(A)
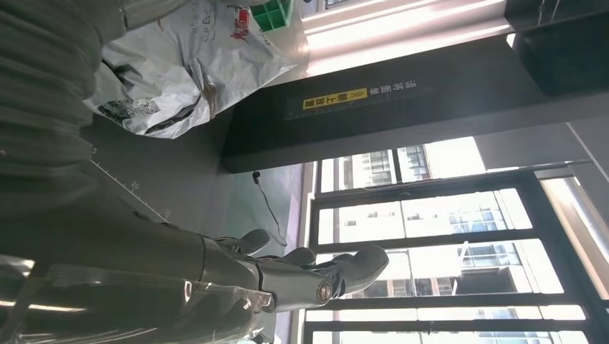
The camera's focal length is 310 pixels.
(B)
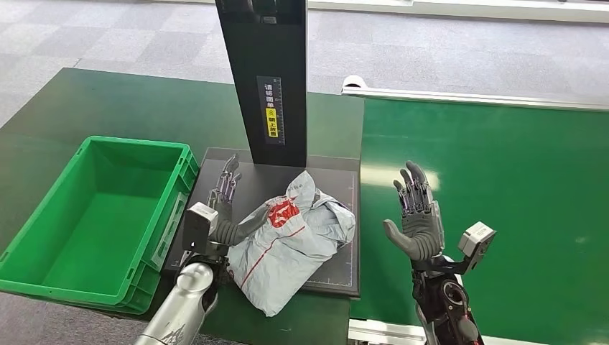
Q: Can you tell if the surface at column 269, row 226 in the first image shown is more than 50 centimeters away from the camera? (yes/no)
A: Yes.
